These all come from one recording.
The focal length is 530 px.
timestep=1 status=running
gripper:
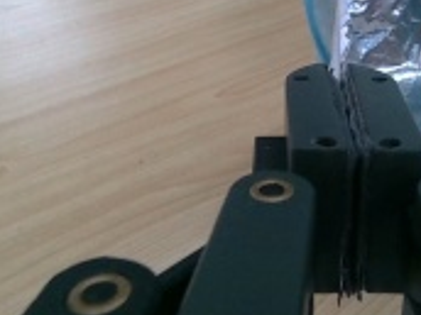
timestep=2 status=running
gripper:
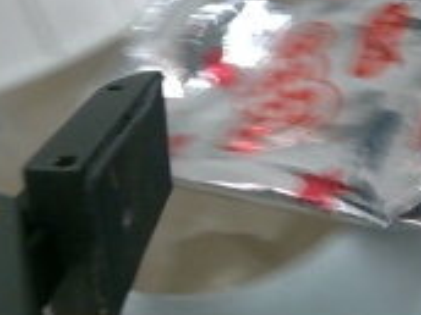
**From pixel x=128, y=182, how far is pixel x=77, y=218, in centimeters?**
1.4 cm

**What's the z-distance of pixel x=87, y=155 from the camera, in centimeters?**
7.9 cm

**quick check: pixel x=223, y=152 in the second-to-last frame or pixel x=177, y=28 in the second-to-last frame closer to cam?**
pixel x=223, y=152 in the second-to-last frame

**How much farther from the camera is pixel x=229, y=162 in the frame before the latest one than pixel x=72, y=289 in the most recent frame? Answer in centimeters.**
29.0 cm

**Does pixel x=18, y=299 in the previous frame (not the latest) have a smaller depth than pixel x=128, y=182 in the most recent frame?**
no

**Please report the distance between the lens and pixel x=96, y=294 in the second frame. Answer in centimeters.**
8.4 cm

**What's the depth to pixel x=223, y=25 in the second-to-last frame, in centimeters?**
47.6 cm

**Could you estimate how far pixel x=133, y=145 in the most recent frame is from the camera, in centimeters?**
9.1 cm

